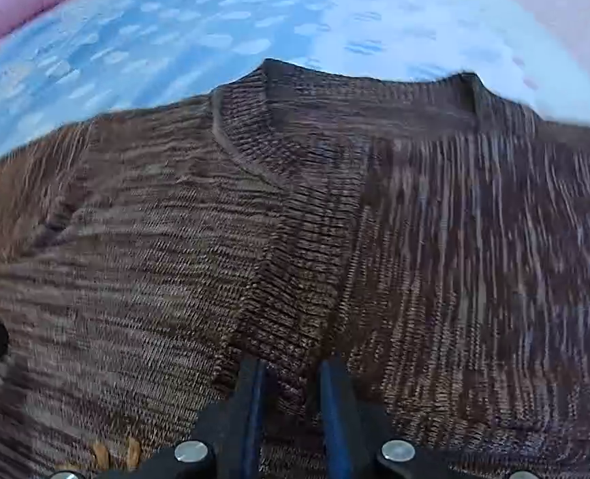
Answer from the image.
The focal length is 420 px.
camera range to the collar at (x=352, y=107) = 0.22 m
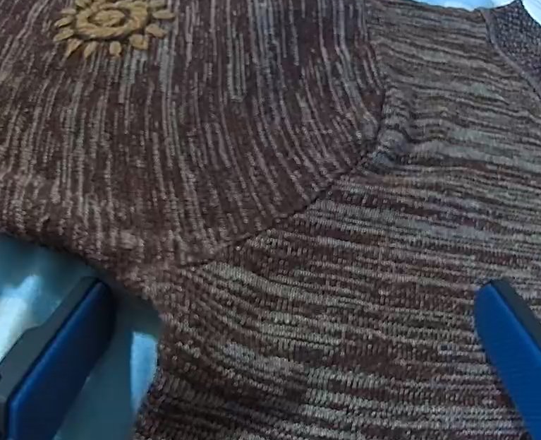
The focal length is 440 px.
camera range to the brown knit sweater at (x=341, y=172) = 0.14 m
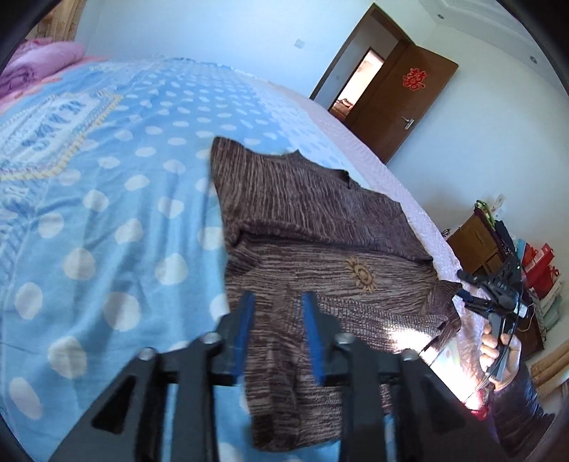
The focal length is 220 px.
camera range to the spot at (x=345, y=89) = 3.45 m
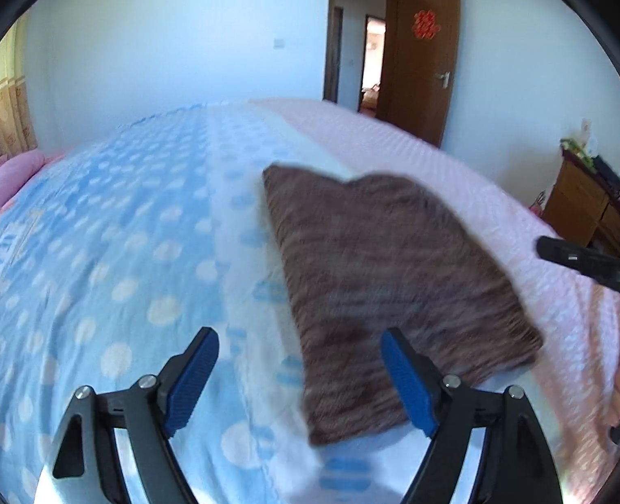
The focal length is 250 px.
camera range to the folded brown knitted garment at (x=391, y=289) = 0.17 m
